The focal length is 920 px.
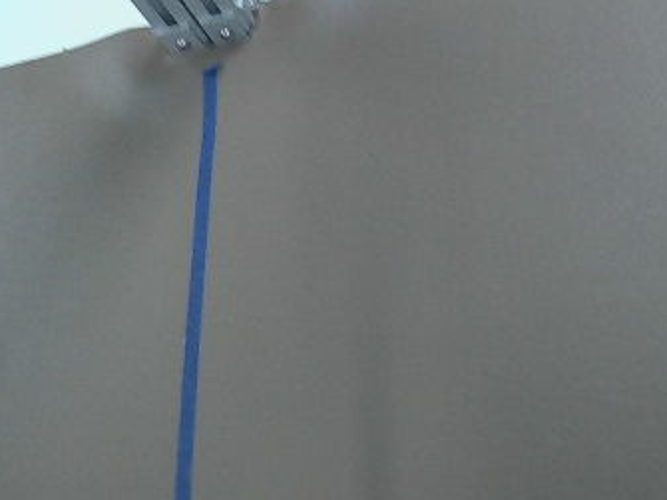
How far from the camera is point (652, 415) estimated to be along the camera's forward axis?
438mm

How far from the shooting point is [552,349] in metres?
0.469

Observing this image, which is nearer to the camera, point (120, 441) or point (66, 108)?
point (120, 441)

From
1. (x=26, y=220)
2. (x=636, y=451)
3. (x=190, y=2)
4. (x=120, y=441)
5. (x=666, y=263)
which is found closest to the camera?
(x=636, y=451)

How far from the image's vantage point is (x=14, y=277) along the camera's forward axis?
62.1 centimetres

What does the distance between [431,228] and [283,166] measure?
4.34 inches

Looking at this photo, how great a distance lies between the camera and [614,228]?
0.485m

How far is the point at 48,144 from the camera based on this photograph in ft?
2.175

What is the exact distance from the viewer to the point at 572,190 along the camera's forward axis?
502 mm

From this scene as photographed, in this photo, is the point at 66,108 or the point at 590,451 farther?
the point at 66,108

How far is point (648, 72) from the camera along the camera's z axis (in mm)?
515

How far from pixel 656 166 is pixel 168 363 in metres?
0.298

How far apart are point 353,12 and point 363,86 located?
61 mm

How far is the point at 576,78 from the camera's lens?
0.530 meters

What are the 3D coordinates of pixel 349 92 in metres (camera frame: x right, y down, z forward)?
(0.010, -0.100, 0.585)

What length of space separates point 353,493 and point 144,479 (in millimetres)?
126

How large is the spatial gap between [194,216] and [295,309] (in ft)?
0.341

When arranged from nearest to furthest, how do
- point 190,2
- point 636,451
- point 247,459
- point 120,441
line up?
1. point 636,451
2. point 247,459
3. point 120,441
4. point 190,2

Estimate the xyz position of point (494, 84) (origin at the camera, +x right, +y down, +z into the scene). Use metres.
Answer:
(0.096, -0.099, 0.548)

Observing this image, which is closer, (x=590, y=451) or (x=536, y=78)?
(x=590, y=451)

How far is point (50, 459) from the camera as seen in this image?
549 mm

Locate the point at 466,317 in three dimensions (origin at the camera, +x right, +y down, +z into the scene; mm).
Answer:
(71, 36, 493)

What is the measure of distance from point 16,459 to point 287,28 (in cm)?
32.7
